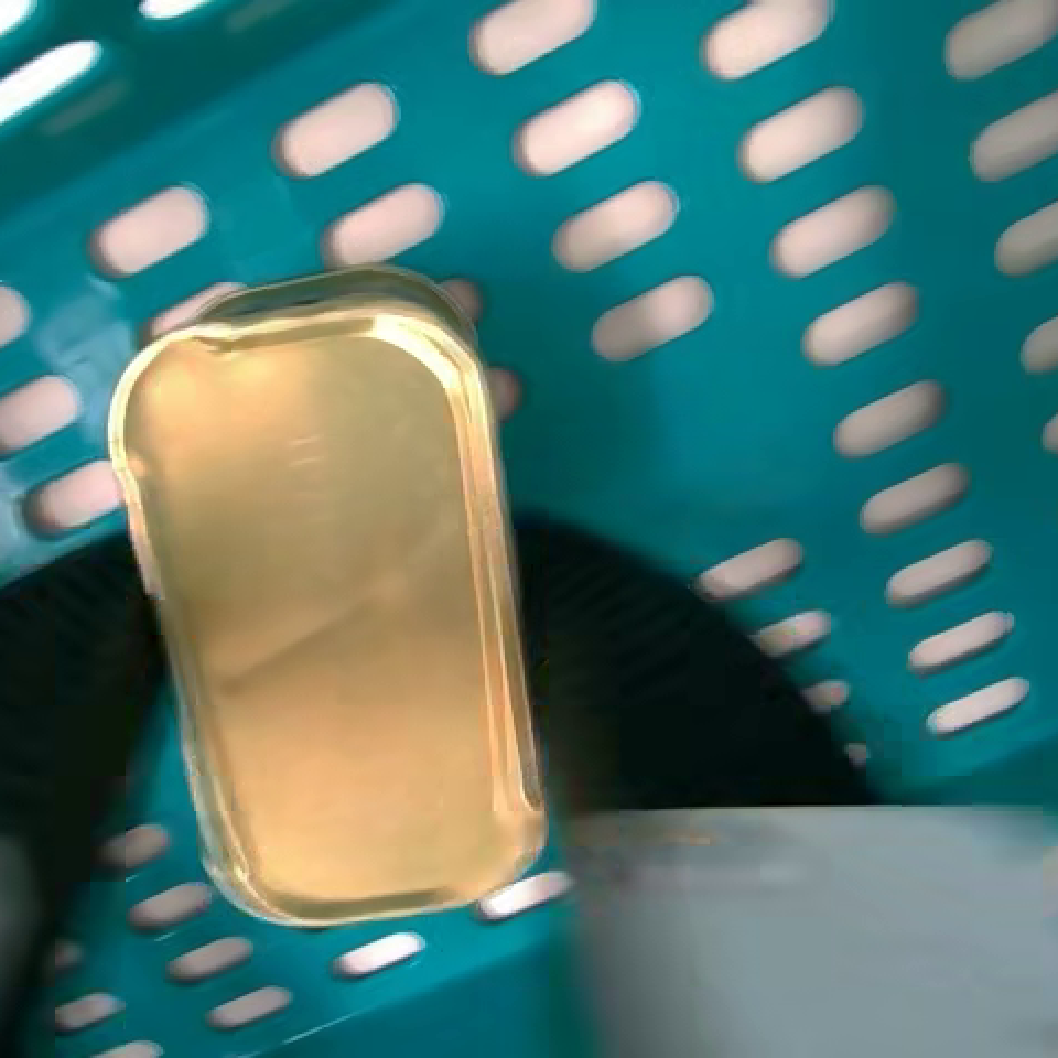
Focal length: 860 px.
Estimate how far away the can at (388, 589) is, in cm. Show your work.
Real size ≈ 4.7 cm
Edge pixels: (164, 633), (512, 566)
Apparent size = √((512 - 164)² + (633 - 566)²) = 354 px
Depth = focal length · real size / apparent size = 860 · 4.7 / 354 = 11.4 cm
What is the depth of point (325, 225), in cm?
15.0
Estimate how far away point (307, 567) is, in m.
0.111
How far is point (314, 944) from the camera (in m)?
0.201
